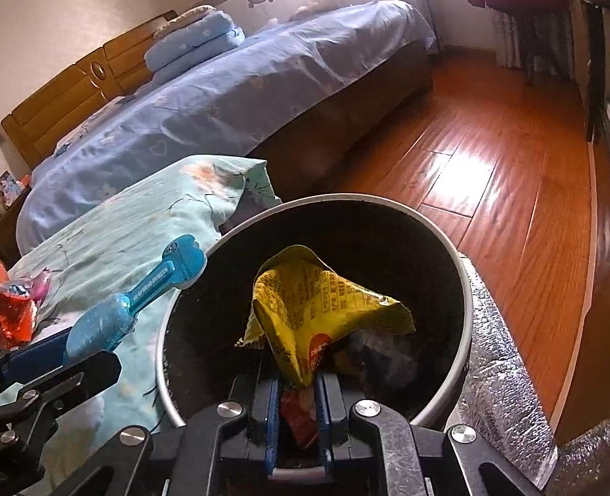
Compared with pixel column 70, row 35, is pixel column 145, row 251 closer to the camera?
yes
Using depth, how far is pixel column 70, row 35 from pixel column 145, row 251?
about 2733 millimetres
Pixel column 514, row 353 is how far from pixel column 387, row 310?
about 358 millimetres
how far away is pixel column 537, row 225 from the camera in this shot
about 676 millimetres
